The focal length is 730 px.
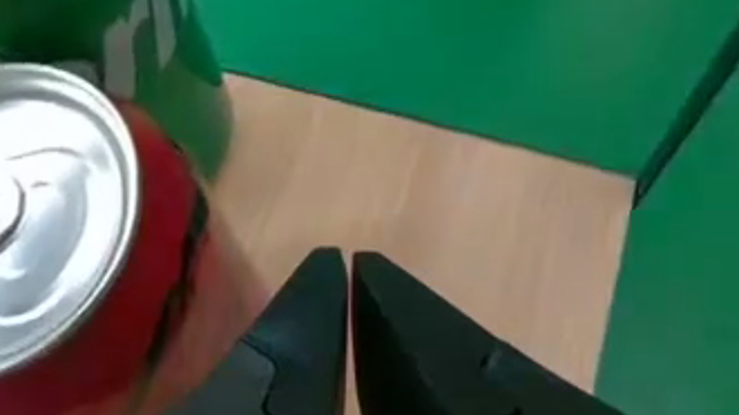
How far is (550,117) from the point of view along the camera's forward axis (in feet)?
0.971

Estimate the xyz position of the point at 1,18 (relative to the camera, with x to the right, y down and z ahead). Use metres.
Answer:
(-0.073, -0.037, 0.134)

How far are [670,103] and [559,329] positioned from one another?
0.410 ft

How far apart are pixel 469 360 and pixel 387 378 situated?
13 millimetres

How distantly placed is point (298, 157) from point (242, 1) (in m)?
0.119

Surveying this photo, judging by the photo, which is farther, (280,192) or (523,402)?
(280,192)

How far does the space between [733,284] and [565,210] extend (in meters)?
0.078

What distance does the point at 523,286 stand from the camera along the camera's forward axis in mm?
224

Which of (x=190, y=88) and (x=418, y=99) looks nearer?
(x=190, y=88)

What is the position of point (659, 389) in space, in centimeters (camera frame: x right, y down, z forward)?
(9.4, 5.9, 25.6)

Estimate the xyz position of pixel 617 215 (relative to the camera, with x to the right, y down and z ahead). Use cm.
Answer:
(7.5, 0.2, 23.2)

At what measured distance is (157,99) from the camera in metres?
0.180

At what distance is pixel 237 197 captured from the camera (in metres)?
0.238

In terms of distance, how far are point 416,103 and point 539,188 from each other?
81 millimetres

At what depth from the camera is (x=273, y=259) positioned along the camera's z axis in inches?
9.03

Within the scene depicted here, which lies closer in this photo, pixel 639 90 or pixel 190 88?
pixel 190 88

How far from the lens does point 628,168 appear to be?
11.26 inches

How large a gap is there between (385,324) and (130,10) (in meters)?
0.106

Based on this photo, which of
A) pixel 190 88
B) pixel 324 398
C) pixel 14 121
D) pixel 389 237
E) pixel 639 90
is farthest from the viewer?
pixel 639 90

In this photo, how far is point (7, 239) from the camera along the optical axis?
0.101 meters

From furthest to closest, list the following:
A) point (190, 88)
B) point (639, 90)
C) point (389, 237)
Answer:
point (639, 90) → point (389, 237) → point (190, 88)

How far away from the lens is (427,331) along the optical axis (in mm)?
79

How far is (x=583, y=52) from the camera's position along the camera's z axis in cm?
30.7
